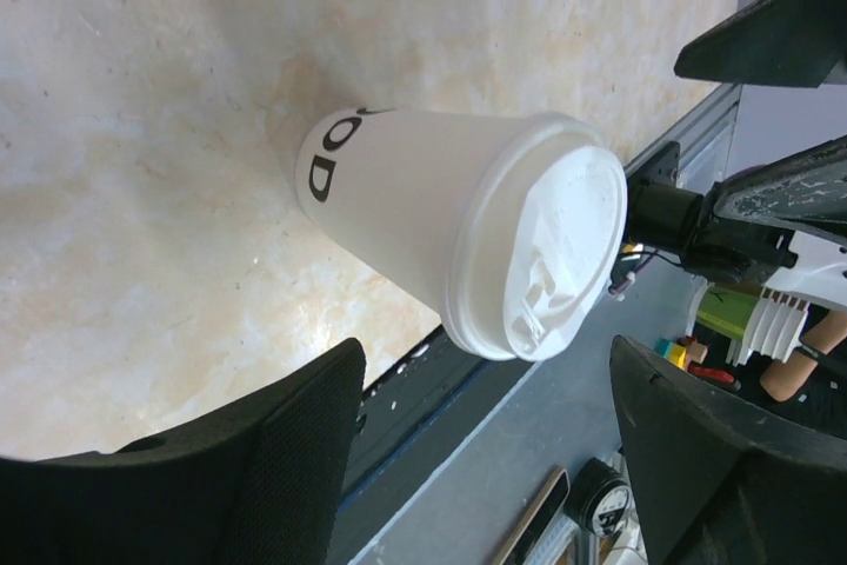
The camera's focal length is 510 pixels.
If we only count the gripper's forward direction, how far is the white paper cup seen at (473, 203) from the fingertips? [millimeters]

35

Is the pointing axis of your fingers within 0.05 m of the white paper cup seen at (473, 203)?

yes

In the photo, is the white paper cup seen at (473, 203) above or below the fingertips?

above

